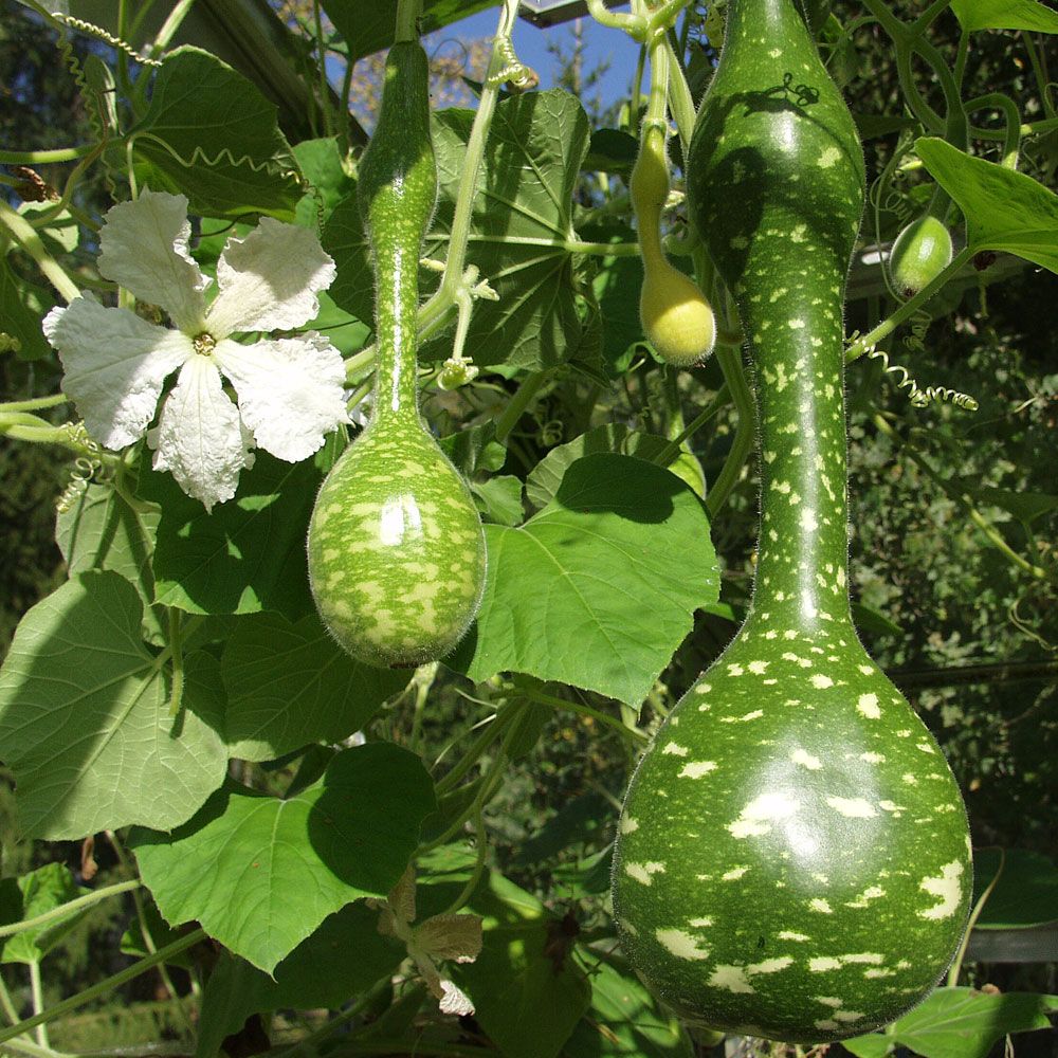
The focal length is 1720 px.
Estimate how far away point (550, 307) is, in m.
0.780
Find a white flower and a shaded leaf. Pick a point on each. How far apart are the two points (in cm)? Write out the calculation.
White flower: pixel (202, 347), depth ≈ 63.2 cm
Shaded leaf: pixel (289, 853), depth ≈ 68.5 cm
Offset across the image ≈ 19.8 cm
Depth offset = 68.5 − 63.2 = 5.3 cm
Total distance = √(offset across the image² + depth offset²) = √(19.8² + 5.3²) = 20.5 cm
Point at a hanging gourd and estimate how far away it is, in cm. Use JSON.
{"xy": [397, 463], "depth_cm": 54.2}
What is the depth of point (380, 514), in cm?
52.9
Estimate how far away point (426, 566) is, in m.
0.526
